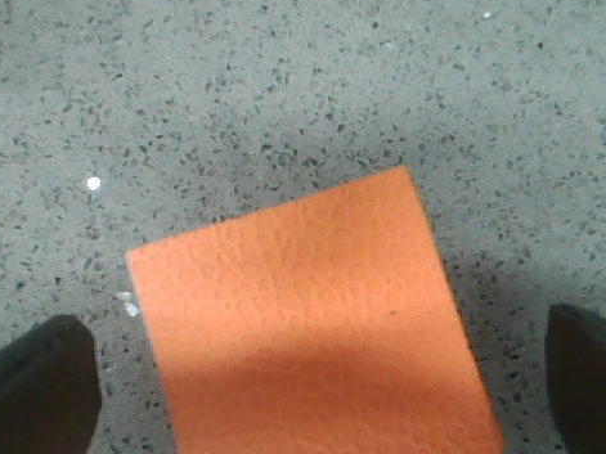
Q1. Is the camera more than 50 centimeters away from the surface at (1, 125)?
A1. Nope

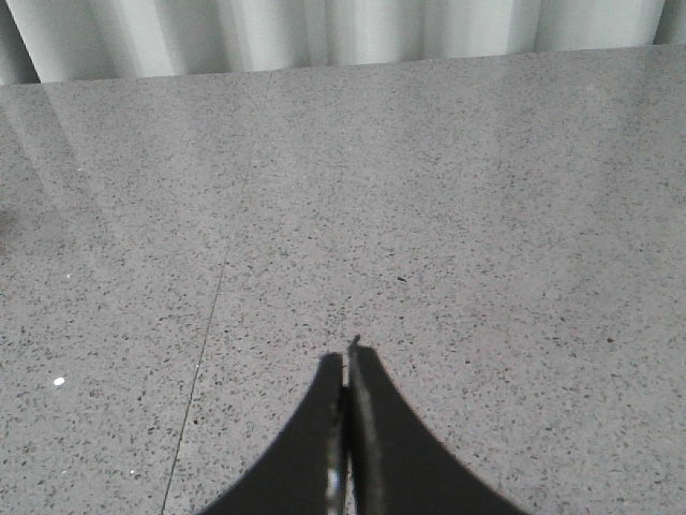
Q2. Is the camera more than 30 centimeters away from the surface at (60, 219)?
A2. Yep

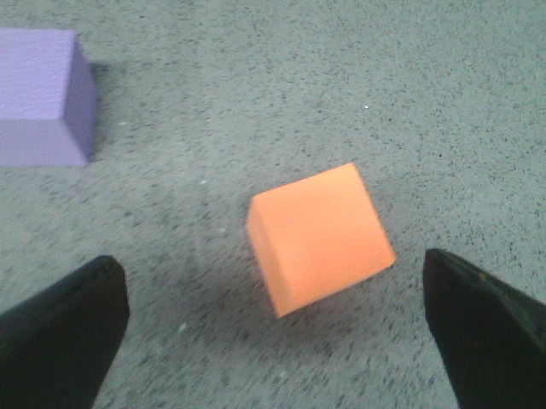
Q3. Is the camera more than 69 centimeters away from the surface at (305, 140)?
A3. Nope

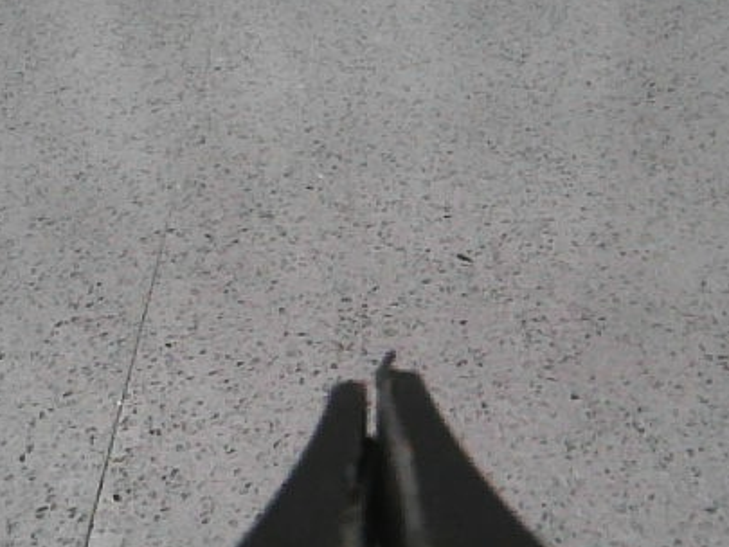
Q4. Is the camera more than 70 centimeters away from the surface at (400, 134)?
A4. Nope

